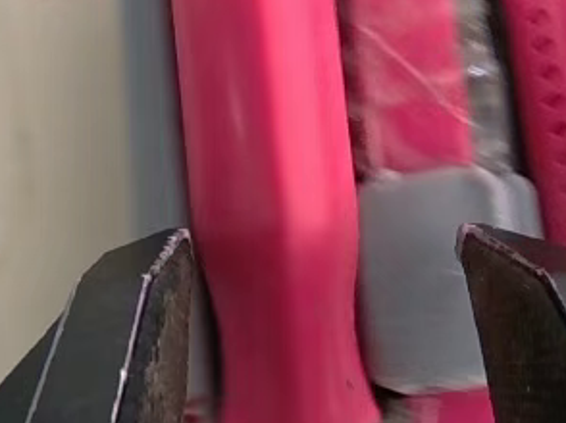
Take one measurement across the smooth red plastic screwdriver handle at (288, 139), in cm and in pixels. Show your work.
Actual size ≈ 2.3 cm
Opposite edges: (185, 151), (349, 133)
Size in pixels = √((349 - 185)² + (151 - 133)²) = 165 px
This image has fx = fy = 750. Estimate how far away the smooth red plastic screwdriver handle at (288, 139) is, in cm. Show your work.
Depth = focal length · actual size / size in pixels = 750 · 2.3 / 165 = 10.5 cm
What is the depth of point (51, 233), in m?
0.130
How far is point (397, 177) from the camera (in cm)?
10.6
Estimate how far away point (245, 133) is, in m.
0.099
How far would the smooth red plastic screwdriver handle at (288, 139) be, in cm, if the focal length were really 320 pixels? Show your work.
Depth = focal length · actual size / size in pixels = 320 · 2.3 / 165 = 4.5 cm
